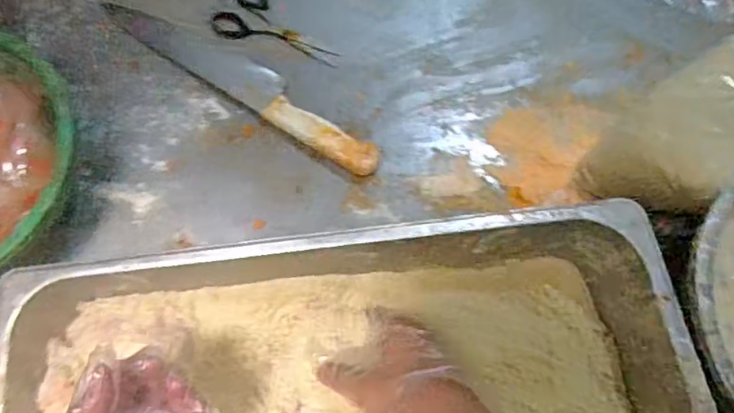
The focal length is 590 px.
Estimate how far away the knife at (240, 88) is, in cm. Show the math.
Opposite edges: (108, 1), (376, 169)
True size parallel to the image plane: about 35.3 cm
Apparent size = sqrt((376 - 108)^2 + (169 - 1)^2) = 316 px
Distance from the camera = focal length * true size / apparent size = 590 * 35.3 / 316 = 65.9 cm
